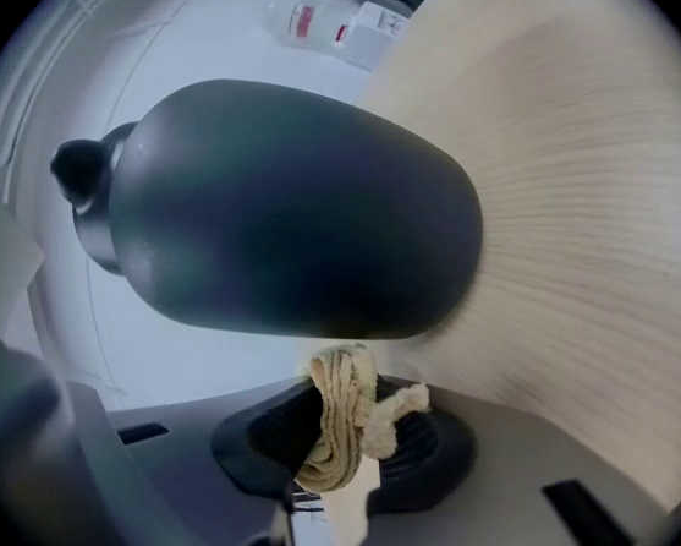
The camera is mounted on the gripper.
i need the depth for the spot at pixel (501, 343)
Answer: Along the camera's viewing axis, the spot at pixel (501, 343) is 7.1 cm out.
does the camera sit more than 20 cm from the spot at pixel (449, 153)
Yes or no?
Answer: no
Can you see whether the spot at pixel (289, 351) or the spot at pixel (485, 152) is farther from the camera?
Answer: Of the spot at pixel (289, 351) and the spot at pixel (485, 152), the one with the larger depth is the spot at pixel (289, 351).
farther from camera: the spot at pixel (467, 288) than the spot at pixel (206, 383)? Yes or no?
Answer: no
How far away does the spot at pixel (342, 410) sit from the point where this was shot?
Answer: The spot at pixel (342, 410) lies at roughly 8.4 cm from the camera.
